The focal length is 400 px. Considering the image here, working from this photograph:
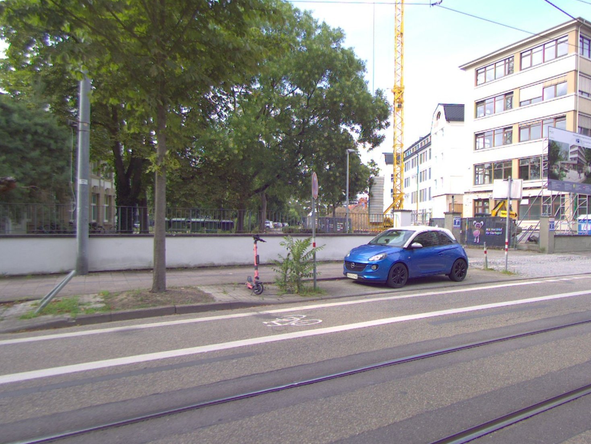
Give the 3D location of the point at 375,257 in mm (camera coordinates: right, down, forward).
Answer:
(1967, 830, 9570)

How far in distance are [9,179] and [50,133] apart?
3.99 meters

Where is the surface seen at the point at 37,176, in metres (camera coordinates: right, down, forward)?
(-9.37, -1.58, 15.07)

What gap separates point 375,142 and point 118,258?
1673 centimetres

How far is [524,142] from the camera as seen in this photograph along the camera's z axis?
139ft

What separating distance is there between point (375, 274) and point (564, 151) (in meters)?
19.9

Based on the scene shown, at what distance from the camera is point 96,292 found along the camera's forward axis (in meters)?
7.89

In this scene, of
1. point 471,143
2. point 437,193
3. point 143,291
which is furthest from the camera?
point 437,193

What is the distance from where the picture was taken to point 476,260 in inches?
587

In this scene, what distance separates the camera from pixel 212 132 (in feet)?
60.7

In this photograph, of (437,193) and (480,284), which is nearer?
(480,284)

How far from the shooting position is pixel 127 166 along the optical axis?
868 inches

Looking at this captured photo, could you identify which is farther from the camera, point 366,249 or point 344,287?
point 366,249

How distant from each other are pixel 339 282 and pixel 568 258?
13.8 metres

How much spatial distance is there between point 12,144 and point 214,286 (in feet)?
35.6

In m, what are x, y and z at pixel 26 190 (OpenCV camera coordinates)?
(-9.76, -1.11, 15.06)

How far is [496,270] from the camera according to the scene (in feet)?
40.5

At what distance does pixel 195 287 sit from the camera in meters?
8.37

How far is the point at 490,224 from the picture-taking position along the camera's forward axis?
79.0 ft

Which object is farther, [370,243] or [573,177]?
[573,177]

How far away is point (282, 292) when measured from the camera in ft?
28.4

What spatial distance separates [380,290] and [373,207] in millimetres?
36450

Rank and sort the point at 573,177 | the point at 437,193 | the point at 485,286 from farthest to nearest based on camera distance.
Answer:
the point at 437,193
the point at 573,177
the point at 485,286
